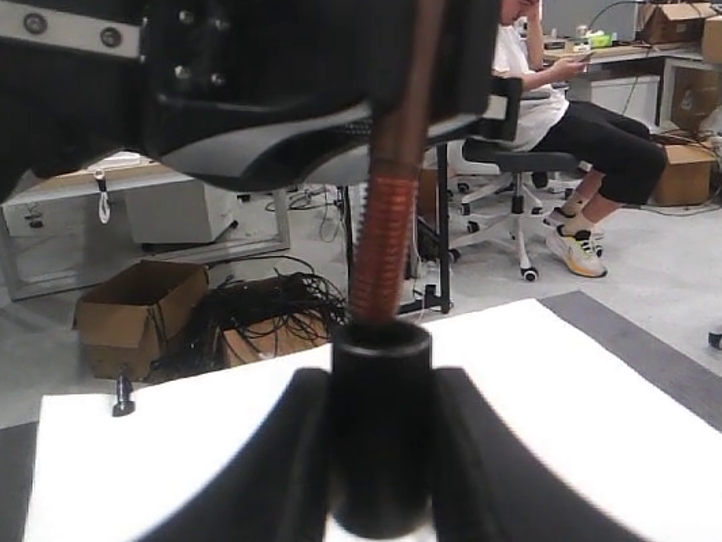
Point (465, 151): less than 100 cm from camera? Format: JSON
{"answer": false}
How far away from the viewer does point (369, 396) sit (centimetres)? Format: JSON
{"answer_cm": 11}
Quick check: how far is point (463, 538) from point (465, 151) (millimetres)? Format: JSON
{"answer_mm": 2673}
